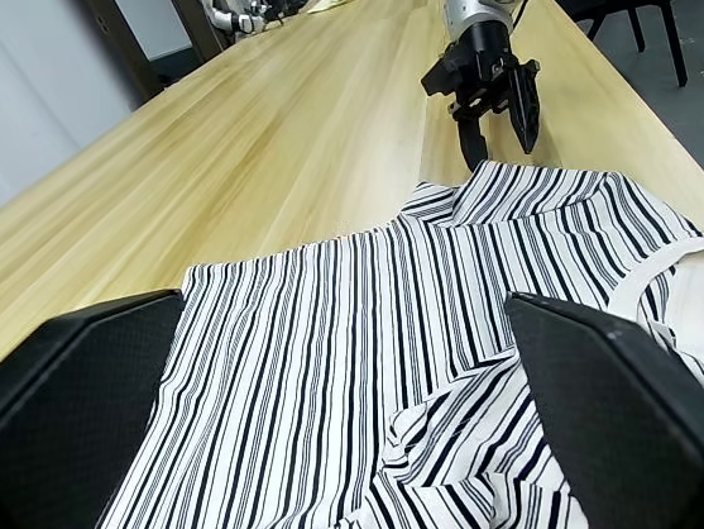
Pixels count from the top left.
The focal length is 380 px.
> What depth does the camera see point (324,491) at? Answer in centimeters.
20.5 centimeters.
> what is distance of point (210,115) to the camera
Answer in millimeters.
914 millimeters.
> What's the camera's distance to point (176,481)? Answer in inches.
9.2 inches.
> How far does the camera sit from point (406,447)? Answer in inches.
8.2 inches.
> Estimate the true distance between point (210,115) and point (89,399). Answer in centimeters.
97.0 centimeters.
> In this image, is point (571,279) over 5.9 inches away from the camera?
Yes.
